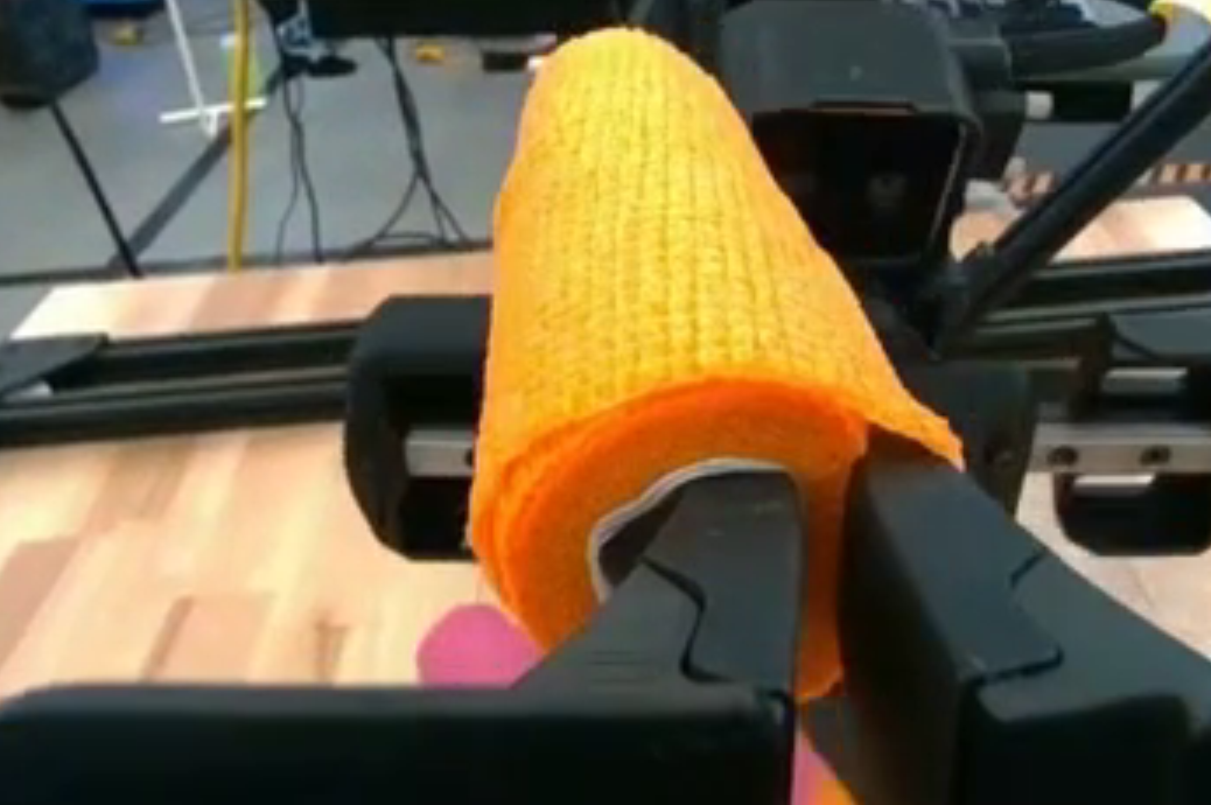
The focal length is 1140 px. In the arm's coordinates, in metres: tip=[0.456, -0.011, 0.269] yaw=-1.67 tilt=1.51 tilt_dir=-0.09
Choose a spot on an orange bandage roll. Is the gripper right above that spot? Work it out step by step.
Orange bandage roll: at (684, 351)
Going straight down, the gripper lands at: (810, 470)
Error right in the image ≈ -0.010 m
Error up in the image ≈ -0.009 m (as if seen from straight overhead; perspective puts the point's pixel above the landing spot)
Image right, in the arm's axes = (cos(yaw), sin(yaw)) = (cos(-1.67), sin(-1.67)) = (-0.099, -0.995)
Image up, in the arm's axes = (-sin(yaw), cos(yaw)) = (0.995, -0.099)
Move = error right * image right + error up * image up = -0.010 * (-0.099, -0.995) + (-0.009) * (0.995, -0.099) = (-0.008, 0.011) m
Goal = tip + move = (0.456, -0.011) + (-0.008, 0.011) = (0.448, 0.000) m
Length of the move = sqrt((-0.008)^2 + 0.011^2) = 0.014 m
Lined up (within 0.02 m)? 0.014 < 0.02, so yes
